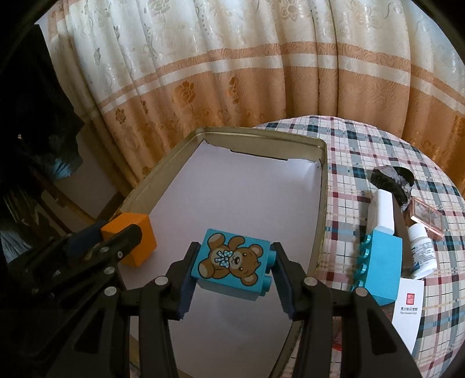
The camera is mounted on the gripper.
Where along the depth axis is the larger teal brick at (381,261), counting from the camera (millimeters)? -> It's roughly 109 millimeters from the lens.
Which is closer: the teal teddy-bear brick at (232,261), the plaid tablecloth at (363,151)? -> The teal teddy-bear brick, by the look of it.
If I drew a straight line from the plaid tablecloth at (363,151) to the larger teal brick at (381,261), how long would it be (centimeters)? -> About 21.9 centimeters apart.
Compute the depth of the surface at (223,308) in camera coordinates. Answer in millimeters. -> It's 133 millimeters away.
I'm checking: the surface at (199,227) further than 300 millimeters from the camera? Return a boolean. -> False
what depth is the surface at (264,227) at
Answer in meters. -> Estimated at 0.183 meters.
